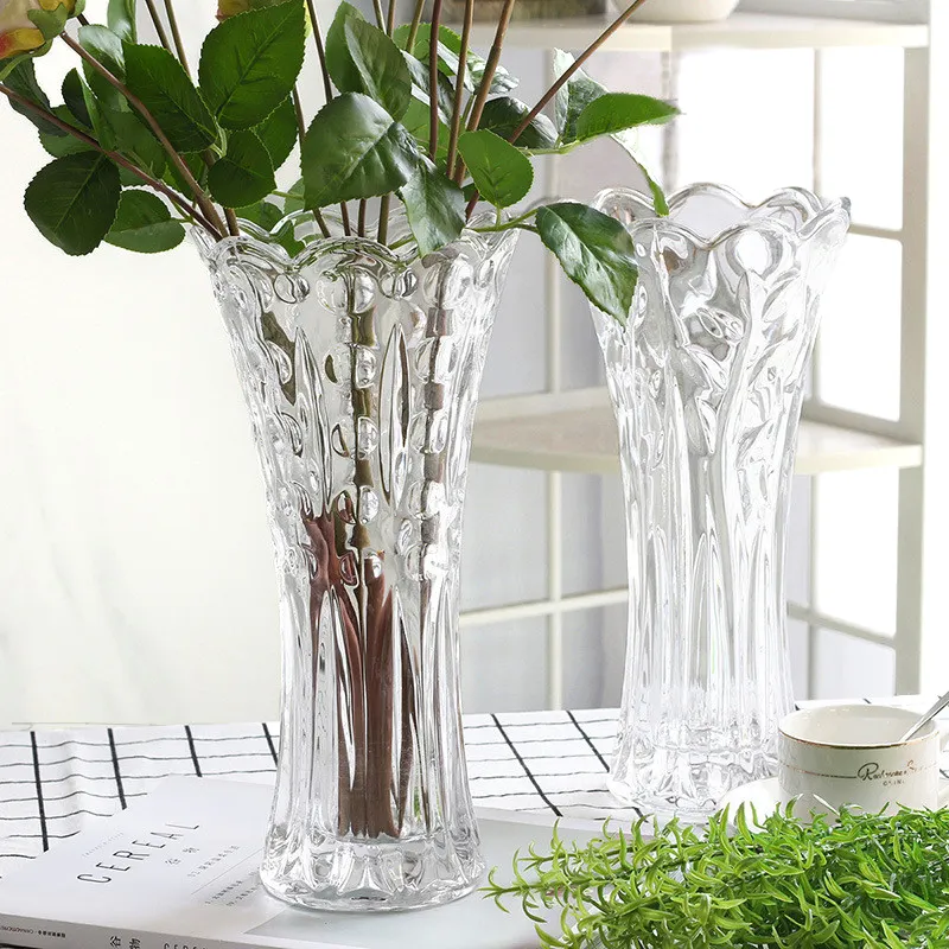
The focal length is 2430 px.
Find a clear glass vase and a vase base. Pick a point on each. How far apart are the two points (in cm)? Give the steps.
Clear glass vase: at (364, 548), depth ≈ 105.9 cm
Vase base: at (371, 874), depth ≈ 108.3 cm
Offset across the image ≈ 14.6 cm
Depth offset = 108.3 - 105.9 = 2.4 cm
Distance = √(offset across the image² + depth offset²) = √(14.6² + 2.4²) = 14.8 cm
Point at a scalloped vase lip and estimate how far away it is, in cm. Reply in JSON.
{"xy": [331, 243], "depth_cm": 102.2}
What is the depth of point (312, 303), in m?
1.035
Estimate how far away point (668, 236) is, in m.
1.174
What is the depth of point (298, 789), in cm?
109.1
